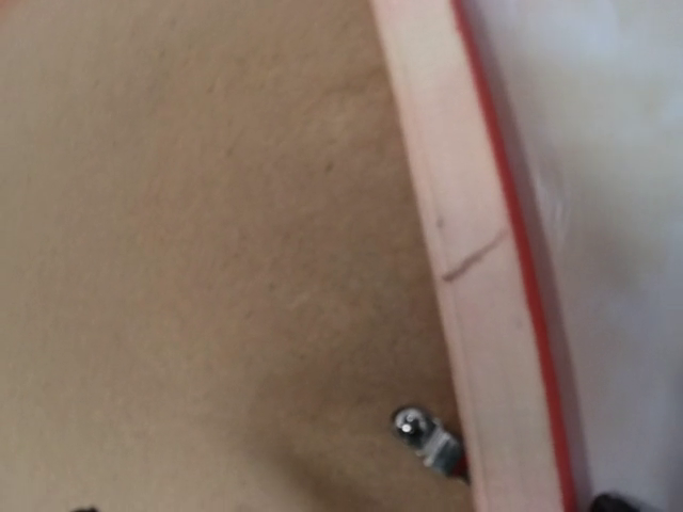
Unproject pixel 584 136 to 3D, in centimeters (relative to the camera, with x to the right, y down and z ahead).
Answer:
(5.1, -2.5, 10.5)

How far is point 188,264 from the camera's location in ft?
0.54

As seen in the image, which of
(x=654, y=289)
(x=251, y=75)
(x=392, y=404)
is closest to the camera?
(x=654, y=289)

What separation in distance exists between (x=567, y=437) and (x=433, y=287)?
4.4cm

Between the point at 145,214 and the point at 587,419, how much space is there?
0.14 metres

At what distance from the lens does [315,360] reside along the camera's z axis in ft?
0.45

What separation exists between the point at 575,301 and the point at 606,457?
33 millimetres

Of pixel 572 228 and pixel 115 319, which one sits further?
pixel 115 319

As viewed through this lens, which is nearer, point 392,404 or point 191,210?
point 392,404

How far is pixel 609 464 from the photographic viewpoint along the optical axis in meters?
0.10

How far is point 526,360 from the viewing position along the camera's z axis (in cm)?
10.7

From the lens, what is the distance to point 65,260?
0.634 feet

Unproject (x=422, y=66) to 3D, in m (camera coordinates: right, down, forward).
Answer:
(0.020, -0.044, 0.122)

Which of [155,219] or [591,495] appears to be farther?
[155,219]

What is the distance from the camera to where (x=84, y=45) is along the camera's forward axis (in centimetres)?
19.9

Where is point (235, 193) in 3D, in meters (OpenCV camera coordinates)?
(-0.029, -0.018, 0.157)

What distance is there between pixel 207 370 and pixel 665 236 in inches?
4.84

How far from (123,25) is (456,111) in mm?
139

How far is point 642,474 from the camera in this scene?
9.5 cm

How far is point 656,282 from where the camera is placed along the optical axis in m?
0.10

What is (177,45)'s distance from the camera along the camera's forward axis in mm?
175

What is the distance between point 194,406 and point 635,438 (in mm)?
118

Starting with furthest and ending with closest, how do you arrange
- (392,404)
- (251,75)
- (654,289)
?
1. (251,75)
2. (392,404)
3. (654,289)
